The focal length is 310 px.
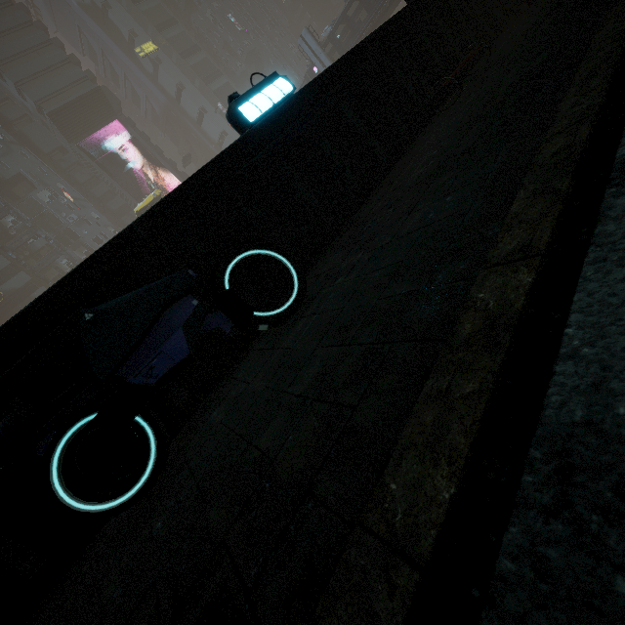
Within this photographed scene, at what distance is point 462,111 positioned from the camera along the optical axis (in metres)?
4.81

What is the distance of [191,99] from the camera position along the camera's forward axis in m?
67.0

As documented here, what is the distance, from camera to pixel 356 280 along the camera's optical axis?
2828 mm

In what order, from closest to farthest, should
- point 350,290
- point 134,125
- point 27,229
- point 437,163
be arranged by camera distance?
1. point 350,290
2. point 437,163
3. point 27,229
4. point 134,125

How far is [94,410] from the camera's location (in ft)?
8.93

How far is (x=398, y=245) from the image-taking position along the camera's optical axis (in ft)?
8.81

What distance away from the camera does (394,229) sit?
310 centimetres

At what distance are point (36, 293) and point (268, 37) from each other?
74.4 metres

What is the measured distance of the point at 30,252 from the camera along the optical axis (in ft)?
149

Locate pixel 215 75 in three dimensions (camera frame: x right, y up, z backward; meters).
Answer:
(-20.89, 50.92, -67.19)

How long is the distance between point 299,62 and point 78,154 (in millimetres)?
55280

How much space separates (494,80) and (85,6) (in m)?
96.7

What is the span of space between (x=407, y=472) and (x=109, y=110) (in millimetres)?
68386

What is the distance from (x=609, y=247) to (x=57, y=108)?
65.2 meters

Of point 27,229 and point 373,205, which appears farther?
point 27,229

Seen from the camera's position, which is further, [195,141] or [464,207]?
[195,141]

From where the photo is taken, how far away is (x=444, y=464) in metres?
0.97

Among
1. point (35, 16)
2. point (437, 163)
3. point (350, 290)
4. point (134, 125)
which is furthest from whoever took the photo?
point (35, 16)

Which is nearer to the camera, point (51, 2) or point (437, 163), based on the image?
point (437, 163)

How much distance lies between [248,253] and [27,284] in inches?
2161

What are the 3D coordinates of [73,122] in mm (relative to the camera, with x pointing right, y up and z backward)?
(-36269, 28852, -47469)

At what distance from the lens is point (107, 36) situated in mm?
66625

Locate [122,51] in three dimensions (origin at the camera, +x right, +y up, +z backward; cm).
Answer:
(-4103, 5643, -6750)
